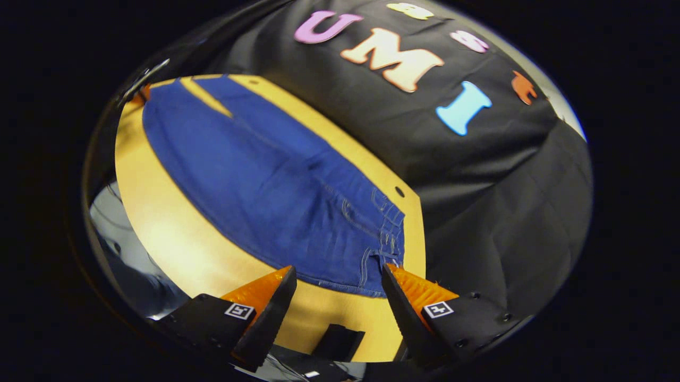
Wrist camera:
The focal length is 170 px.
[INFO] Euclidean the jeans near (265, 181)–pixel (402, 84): 23.0 inches
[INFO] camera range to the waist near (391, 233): 15.7 inches
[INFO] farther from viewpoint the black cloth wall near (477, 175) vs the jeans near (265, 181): the black cloth wall
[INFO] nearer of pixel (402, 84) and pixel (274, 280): pixel (274, 280)
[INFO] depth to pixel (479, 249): 21.3 inches
